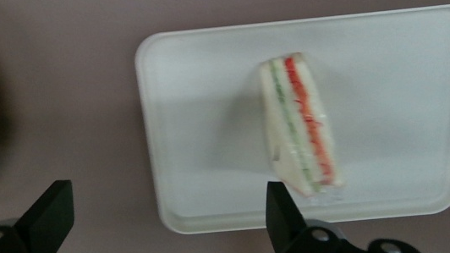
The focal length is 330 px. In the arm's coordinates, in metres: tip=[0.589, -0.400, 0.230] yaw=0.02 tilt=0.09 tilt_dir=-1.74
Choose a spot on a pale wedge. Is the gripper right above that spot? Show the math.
Pale wedge: pixel (299, 125)
Going straight down, the gripper lands at: (188, 76)
Gap right in the picture: about 0.112 m
Gap up in the picture: about -0.035 m
Picture right, in the arm's axes = (cos(yaw), sin(yaw)) = (cos(0.02), sin(0.02)) = (1.000, 0.020)
Picture up, in the arm's axes = (-sin(yaw), cos(yaw)) = (-0.020, 1.000)
Move = gap right * picture right + gap up * picture up = 0.112 * (1.000, 0.020) + (-0.035) * (-0.020, 1.000) = (0.113, -0.033) m
Target = tip + move = (0.589, -0.400) + (0.113, -0.033) = (0.702, -0.433) m
Distance to move = sqrt(0.113^2 + (-0.033)^2) = 0.118 m
Lined up (within 0.02 m)? 0.118 >= 0.02, so no
